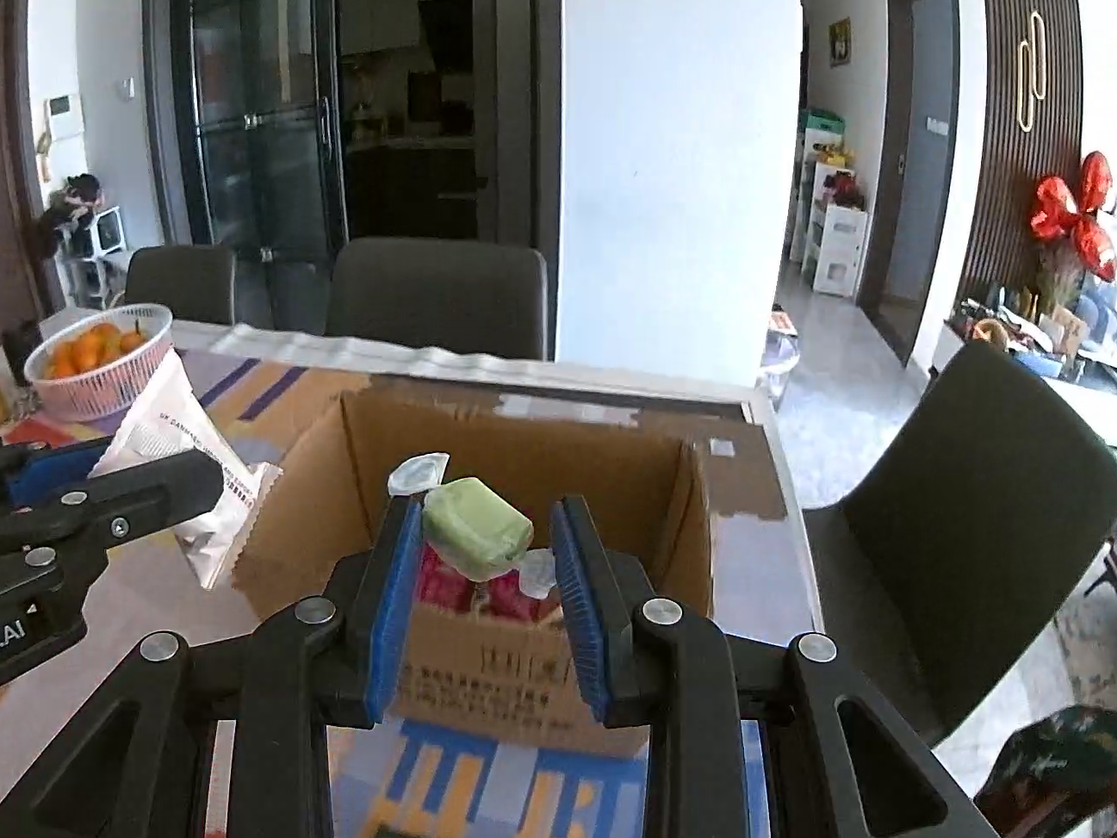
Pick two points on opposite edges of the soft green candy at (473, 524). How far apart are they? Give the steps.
True span ≈ 1.9 cm
Opposite edges: (445, 560), (498, 495)
Span in the image = √((498 − 445)² + (560 − 495)²) = 84 px
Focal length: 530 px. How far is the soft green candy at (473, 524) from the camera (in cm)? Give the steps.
Depth = focal length × true span / span in the image = 530 × 1.9 / 84 = 12.0 cm
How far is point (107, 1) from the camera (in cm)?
133.9
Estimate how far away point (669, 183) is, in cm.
120.5
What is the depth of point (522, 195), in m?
1.49
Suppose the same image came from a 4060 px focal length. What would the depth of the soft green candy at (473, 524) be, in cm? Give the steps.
Depth = focal length × true span / span in the image = 4060 × 1.9 / 84 = 91.8 cm
